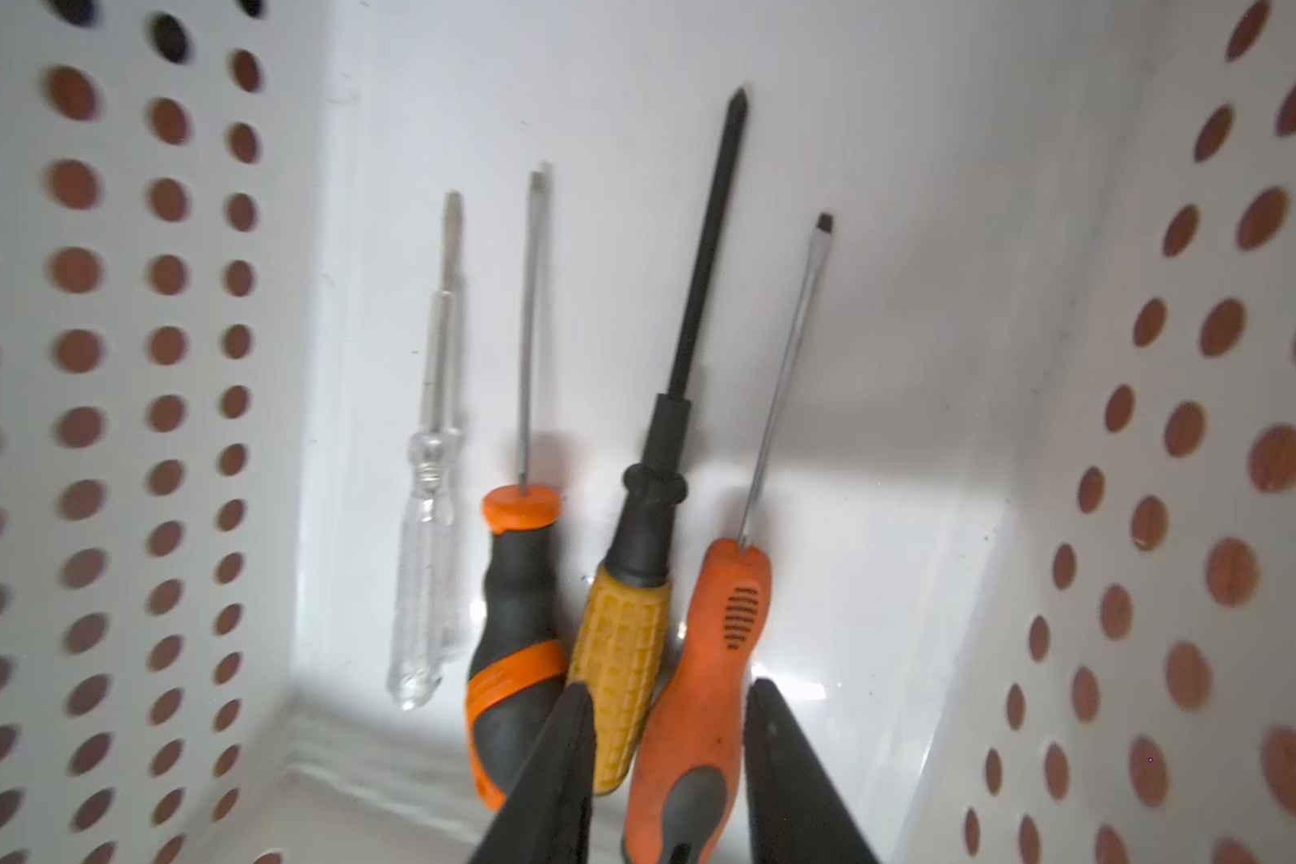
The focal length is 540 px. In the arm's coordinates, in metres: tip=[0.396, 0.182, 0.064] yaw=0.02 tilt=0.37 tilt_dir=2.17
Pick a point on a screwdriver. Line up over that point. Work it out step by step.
Screwdriver: at (687, 762)
Going straight down, the gripper lands at: (700, 600)
Gap right in the picture ≈ -0.002 m
Gap up in the picture ≈ -0.035 m
Picture right, in the arm's axes = (cos(yaw), sin(yaw)) = (cos(0.02), sin(0.02)) = (1.000, 0.020)
Picture up, in the arm's axes = (-sin(yaw), cos(yaw)) = (-0.020, 1.000)
Move = gap right · picture right + gap up · picture up = -0.002 · (1.000, 0.020) + (-0.035) · (-0.020, 1.000) = (-0.001, -0.035) m
Target = tip + move = (0.396, 0.182) + (-0.001, -0.035) = (0.395, 0.147) m
Length of the move = √((-0.001)² + (-0.035)²) = 0.035 m
Lined up already (within 0.02 m)? 0.035 ≥ 0.02, so no
